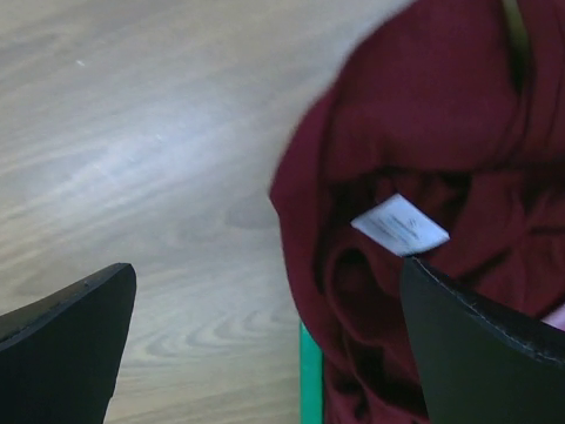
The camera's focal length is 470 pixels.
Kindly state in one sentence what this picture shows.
The picture shows a slightly blurry view, between two dark gripper fingers, of rumpled dark red fabric on a wood-grained surface.

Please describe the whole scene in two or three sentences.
A crumpled maroon cloth lies on a greyish-brown surface with a wood grain, and a small white piece resembling a label or tag rests among its folds. A green strip is visible at the bottom edge, beside the cloth. Two dark gripper fingers extend into view from the lower left and lower right corners.

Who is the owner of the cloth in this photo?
The photo cannot show that.

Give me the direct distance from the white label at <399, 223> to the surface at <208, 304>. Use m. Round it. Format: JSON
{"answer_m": 0.15}

